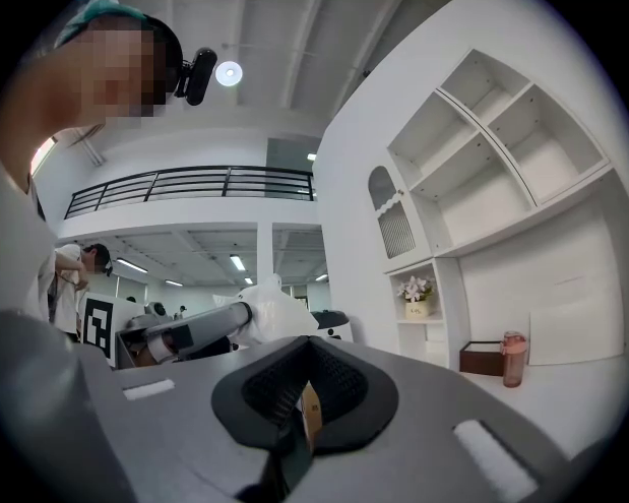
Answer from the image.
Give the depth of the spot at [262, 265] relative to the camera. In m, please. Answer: 1.951 m or so.
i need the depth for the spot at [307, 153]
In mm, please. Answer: Its depth is about 3582 mm.
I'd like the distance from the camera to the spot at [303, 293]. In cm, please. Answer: That's 539.5 cm.
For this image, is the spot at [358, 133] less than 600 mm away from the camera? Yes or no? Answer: No.
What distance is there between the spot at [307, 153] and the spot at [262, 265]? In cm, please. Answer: Just about 319.1 cm.
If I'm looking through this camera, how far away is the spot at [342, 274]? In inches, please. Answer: It's about 68.0 in away.
